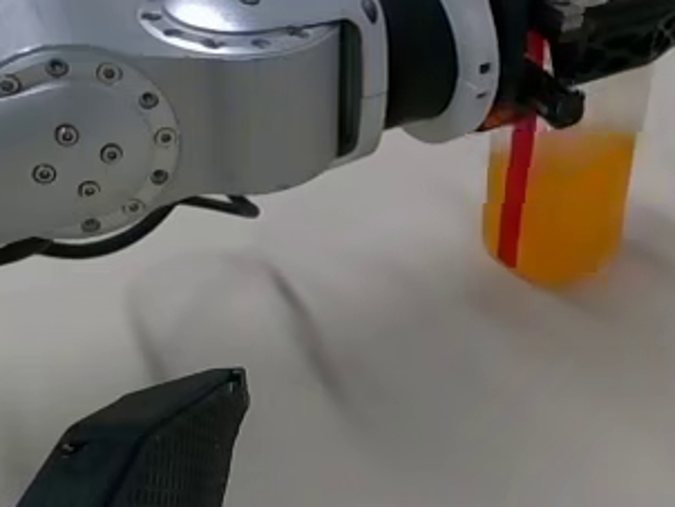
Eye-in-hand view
By my estimate, the drink near (568, 213) is 34.7 cm from the camera.
Point (302, 56) sits 24.2 cm from the camera.
Point (620, 27) is at a depth of 28.7 cm.
